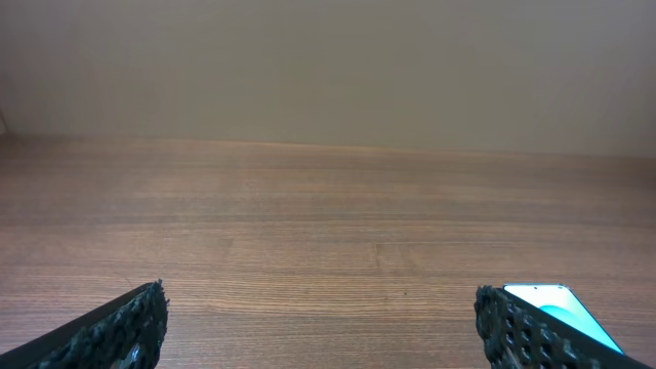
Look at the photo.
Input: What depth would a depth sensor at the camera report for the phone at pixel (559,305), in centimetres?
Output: 31.1 cm.
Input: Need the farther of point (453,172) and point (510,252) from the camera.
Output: Point (453,172).
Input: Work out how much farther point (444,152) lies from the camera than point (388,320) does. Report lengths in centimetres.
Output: 33.3 cm.
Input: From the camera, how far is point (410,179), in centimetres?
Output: 52.8 cm.
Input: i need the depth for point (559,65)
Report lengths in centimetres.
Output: 56.5 cm.
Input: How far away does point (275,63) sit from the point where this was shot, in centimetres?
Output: 55.4 cm.
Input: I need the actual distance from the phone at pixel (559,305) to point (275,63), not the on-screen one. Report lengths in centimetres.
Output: 50.5 cm.
